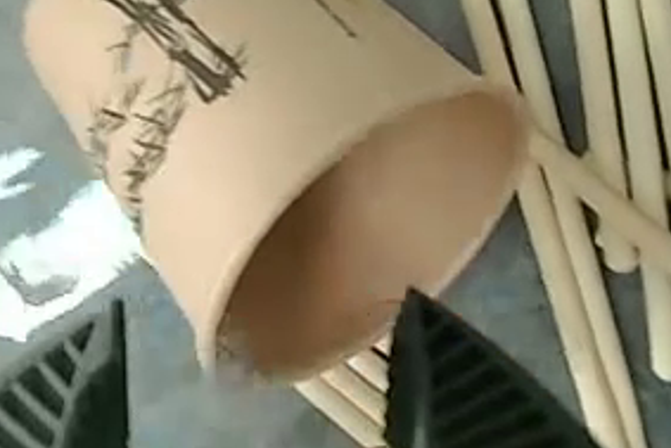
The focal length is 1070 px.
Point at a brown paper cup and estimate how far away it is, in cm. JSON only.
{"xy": [307, 162], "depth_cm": 16.2}
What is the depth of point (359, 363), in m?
0.231
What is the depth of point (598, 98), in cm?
20.9
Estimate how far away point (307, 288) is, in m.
0.229
